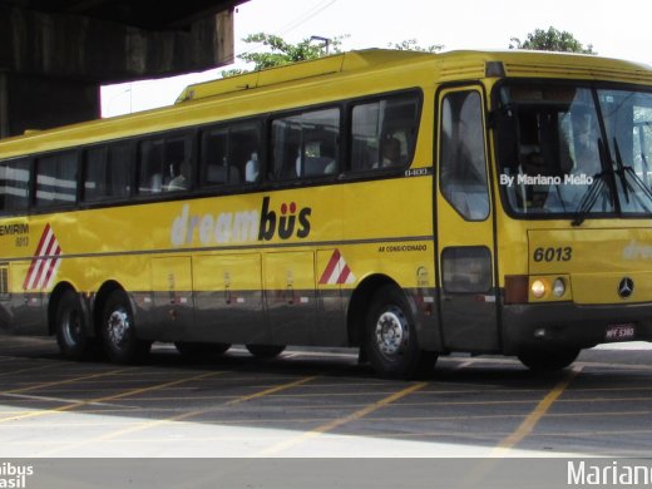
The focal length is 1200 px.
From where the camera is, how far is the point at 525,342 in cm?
1147

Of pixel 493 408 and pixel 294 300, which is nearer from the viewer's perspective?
pixel 493 408

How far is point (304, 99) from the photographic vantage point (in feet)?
46.1

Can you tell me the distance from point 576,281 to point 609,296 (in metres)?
0.42

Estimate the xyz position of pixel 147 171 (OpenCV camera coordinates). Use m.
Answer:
(-2.47, -1.02, 16.73)

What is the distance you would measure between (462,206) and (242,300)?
3.95 m

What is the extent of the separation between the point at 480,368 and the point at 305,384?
2439 millimetres

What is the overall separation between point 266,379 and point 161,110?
437cm

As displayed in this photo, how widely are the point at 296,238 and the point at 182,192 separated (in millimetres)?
2531

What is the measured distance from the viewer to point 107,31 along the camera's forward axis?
28.5 meters

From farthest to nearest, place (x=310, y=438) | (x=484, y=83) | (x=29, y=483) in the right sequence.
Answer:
(x=484, y=83), (x=310, y=438), (x=29, y=483)

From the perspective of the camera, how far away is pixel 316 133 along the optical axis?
13.8m

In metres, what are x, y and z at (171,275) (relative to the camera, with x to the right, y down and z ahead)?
(-2.09, 0.41, 16.27)

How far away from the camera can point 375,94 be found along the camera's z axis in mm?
13087

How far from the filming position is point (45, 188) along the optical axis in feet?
62.2

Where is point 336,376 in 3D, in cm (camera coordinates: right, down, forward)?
(13, 158, 1438)

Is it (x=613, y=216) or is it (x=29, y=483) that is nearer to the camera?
(x=29, y=483)

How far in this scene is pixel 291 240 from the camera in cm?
1415

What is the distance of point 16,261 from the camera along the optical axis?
1956 centimetres

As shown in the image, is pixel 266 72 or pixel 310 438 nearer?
pixel 310 438

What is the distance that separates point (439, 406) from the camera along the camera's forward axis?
1092 cm

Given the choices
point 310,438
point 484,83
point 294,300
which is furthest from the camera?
point 294,300

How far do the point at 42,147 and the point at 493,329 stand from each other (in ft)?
32.7
